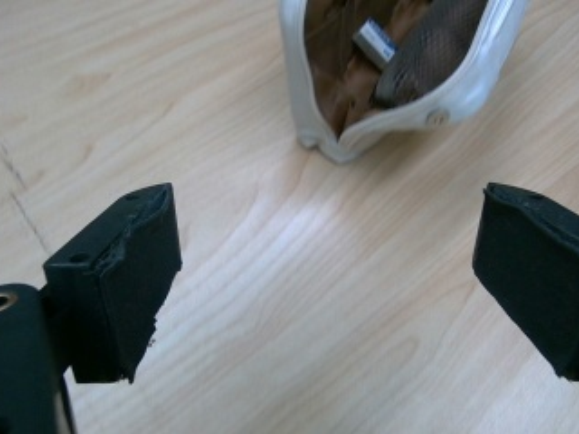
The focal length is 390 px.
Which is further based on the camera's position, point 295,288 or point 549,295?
point 295,288

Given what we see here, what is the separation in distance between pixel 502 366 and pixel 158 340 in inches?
6.65

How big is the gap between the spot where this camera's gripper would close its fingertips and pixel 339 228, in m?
0.12

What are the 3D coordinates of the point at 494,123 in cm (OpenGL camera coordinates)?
(14.8, 6.7, -27.7)

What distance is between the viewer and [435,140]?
26.8cm

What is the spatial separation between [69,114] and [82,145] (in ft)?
0.12

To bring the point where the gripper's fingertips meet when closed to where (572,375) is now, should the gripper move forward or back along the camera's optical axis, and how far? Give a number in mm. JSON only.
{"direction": "back", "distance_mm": 39}

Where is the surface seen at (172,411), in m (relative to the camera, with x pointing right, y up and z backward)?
(-0.053, -0.088, -0.178)

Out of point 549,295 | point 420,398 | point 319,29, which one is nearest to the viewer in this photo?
point 549,295

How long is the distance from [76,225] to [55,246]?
0.02m

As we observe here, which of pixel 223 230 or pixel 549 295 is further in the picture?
pixel 223 230

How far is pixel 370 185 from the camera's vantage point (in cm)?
24.7

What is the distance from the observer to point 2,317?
65 mm

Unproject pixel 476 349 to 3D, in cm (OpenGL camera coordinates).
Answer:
(9.3, -6.6, -19.1)

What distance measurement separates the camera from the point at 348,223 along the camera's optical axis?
232 mm

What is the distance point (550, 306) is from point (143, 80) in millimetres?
307

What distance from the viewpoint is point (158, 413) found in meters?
0.18

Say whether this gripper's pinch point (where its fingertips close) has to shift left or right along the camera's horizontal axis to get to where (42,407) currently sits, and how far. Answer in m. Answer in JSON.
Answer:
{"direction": "left", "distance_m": 0.044}

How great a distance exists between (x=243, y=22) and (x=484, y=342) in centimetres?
31.4

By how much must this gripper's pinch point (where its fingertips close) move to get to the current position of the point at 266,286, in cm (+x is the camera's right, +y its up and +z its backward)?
(-2.5, -3.5, -9.9)

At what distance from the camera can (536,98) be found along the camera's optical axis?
292mm

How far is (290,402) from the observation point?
18.0 cm

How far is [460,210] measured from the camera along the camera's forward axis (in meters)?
0.24

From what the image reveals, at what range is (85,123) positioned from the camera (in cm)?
27.8

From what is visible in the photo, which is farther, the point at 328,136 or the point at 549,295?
the point at 328,136

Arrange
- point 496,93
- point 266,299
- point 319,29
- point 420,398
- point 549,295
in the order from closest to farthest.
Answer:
point 549,295, point 420,398, point 266,299, point 319,29, point 496,93

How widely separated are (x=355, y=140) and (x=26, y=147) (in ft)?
0.72
